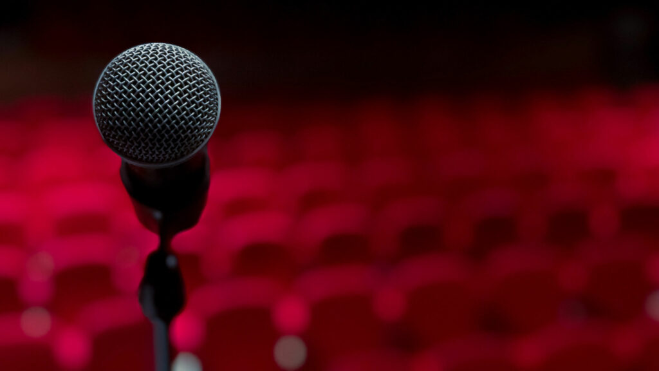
### Work out how far the microphone holder at (166, 220) is from the camera's viewpoint.
[1] 32.7 cm [2] 19.0 cm
[1] 32.7 cm

### what depth is the microphone at (161, 132) at
[1] 20.4 cm [2] 9.3 cm [3] 30.4 cm [4] 13.8 cm
[3] 30.4 cm

### Checking: how far is the surface at (118, 134) from my camera right now?
[1] 10.5 cm [2] 21.4 cm [3] 15.0 cm [4] 30.6 cm
[4] 30.6 cm

### How far away from the viewer does the surface at (201, 185) sit?
[1] 51.8 cm [2] 33.0 cm
[2] 33.0 cm

### Is the surface at (168, 116) less than 70 cm away from where the picture was taken?
[1] No [2] Yes
[2] Yes

### The surface at (173, 101) closer than 10 cm to the lens?
[1] No [2] Yes
[1] No

